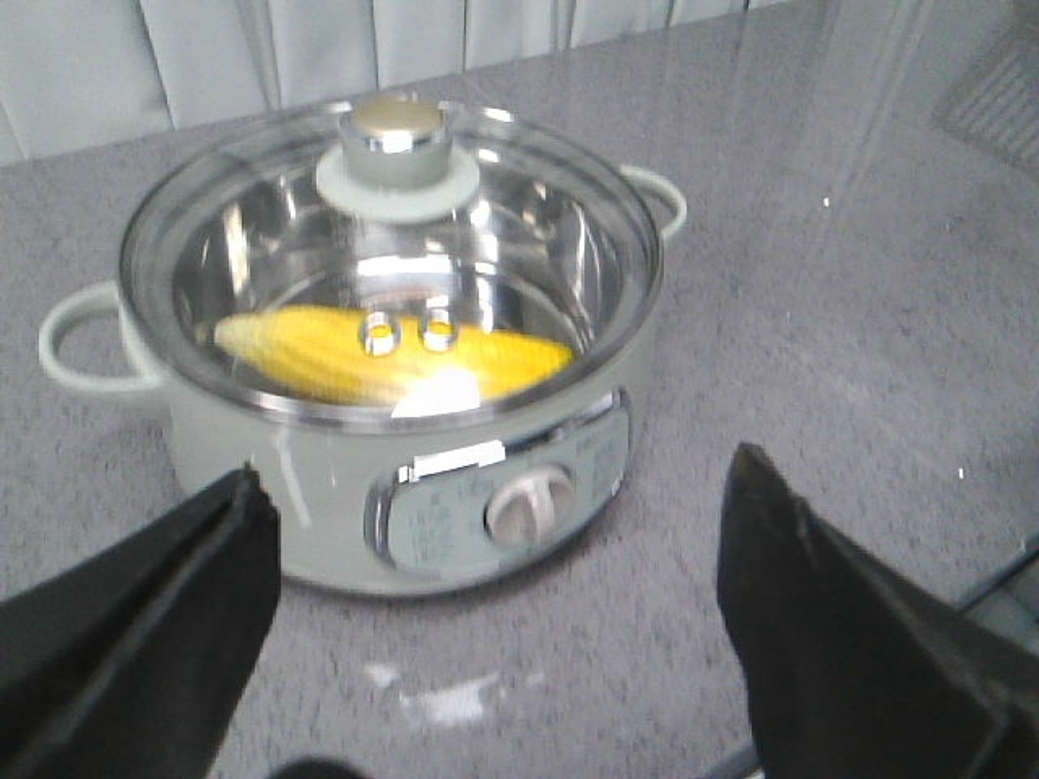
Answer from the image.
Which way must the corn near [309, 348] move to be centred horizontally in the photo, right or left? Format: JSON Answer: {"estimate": "right"}
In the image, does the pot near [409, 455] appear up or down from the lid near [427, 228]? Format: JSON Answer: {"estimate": "down"}
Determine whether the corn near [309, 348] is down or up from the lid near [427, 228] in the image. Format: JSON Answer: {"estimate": "down"}
